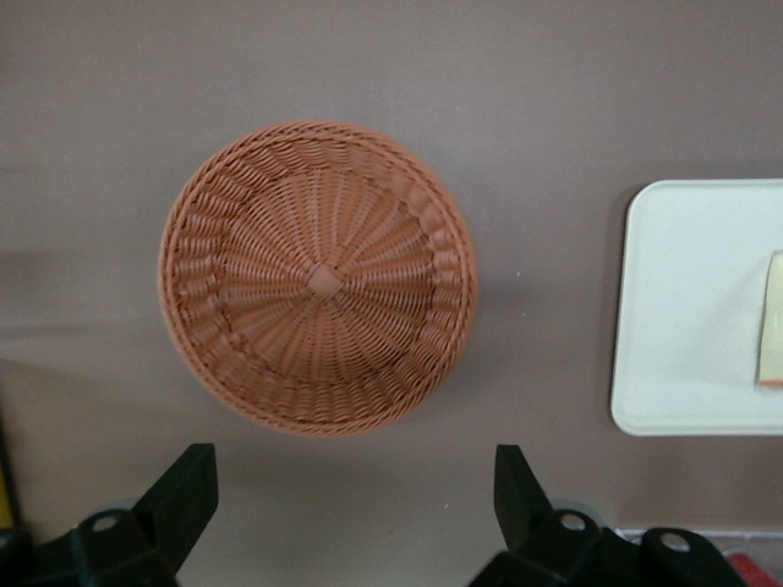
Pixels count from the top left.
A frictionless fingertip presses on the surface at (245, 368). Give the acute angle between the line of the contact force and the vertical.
56°
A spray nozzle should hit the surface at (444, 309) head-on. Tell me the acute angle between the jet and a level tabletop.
29°
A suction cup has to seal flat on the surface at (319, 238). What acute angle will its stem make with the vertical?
4°
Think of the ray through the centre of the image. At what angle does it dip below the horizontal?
79°
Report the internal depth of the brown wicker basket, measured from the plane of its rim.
48 mm
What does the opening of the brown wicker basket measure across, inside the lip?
274 mm
